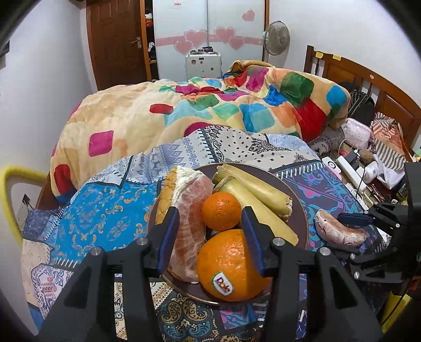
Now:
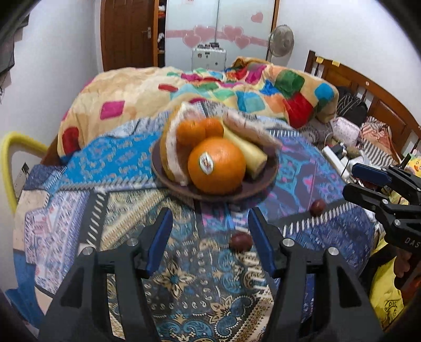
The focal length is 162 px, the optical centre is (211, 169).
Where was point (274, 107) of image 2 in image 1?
[284, 120]
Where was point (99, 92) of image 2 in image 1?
[85, 121]
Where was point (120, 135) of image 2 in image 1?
[111, 181]
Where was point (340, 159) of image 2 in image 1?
[355, 170]
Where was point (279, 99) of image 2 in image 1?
[287, 109]
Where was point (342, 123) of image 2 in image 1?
[352, 124]
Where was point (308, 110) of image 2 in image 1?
[320, 119]
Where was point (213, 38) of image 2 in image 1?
[206, 41]
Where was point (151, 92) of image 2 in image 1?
[142, 117]
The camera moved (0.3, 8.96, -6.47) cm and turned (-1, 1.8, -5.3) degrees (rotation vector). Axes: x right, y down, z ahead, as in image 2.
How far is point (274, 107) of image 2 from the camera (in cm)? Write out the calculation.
Match in image 1: (284, 120)
Lens distortion: too large to triangulate
Estimated depth ≈ 56.3 cm
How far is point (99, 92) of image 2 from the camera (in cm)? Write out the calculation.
Match in image 1: (85, 121)
Lens distortion: too large to triangulate
Estimated depth ≈ 48.5 cm
